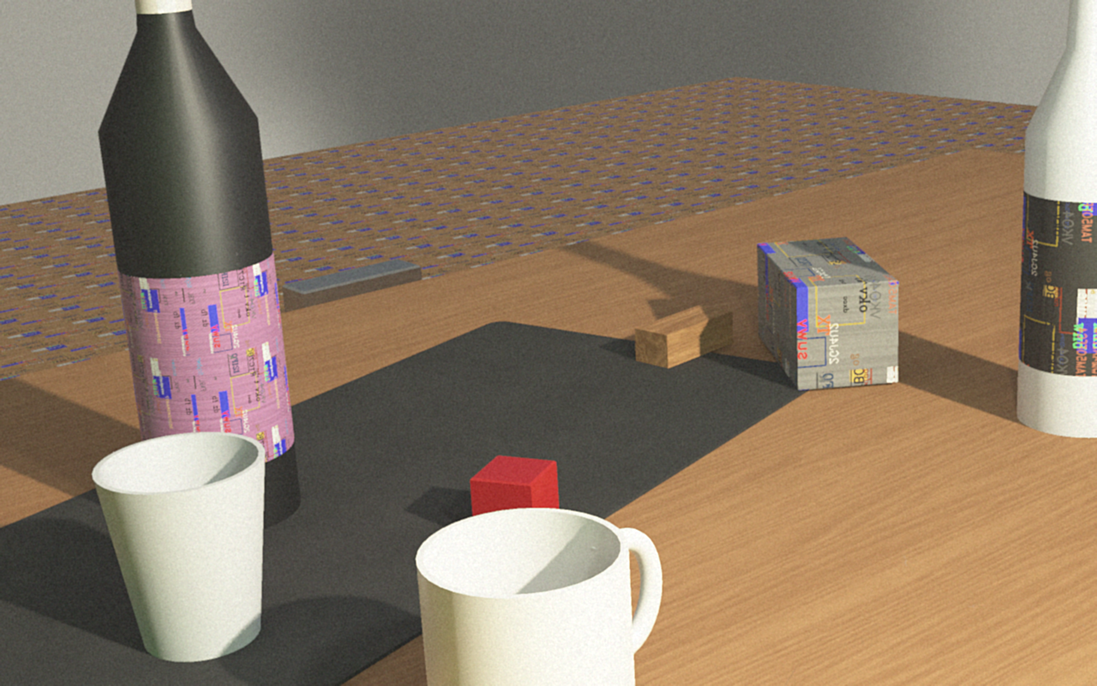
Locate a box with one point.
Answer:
(828, 313)

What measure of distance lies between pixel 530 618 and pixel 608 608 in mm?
35

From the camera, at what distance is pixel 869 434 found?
1.010 m

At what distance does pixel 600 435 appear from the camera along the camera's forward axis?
40.59 inches

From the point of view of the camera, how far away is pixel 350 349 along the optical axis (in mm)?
1258

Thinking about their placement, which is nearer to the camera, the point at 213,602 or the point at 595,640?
the point at 595,640

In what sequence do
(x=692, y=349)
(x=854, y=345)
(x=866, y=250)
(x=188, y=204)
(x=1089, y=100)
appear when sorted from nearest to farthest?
(x=188, y=204) → (x=1089, y=100) → (x=854, y=345) → (x=692, y=349) → (x=866, y=250)

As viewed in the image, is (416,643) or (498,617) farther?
(416,643)

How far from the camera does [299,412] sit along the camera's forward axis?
1.111 metres

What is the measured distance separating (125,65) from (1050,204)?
1.798ft

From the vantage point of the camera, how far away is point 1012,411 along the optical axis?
1.036 meters

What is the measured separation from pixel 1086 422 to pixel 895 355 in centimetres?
15.1

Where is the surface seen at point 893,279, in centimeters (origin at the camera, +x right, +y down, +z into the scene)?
(23.6, -4.3, 107.6)

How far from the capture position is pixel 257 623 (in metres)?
0.785

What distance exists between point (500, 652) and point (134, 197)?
0.368m

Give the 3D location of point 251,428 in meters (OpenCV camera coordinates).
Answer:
(-0.169, 0.049, 0.896)

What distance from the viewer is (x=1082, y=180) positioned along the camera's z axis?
938 millimetres

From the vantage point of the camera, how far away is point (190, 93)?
84.5 centimetres

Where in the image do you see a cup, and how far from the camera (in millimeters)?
(188, 539), 737 millimeters
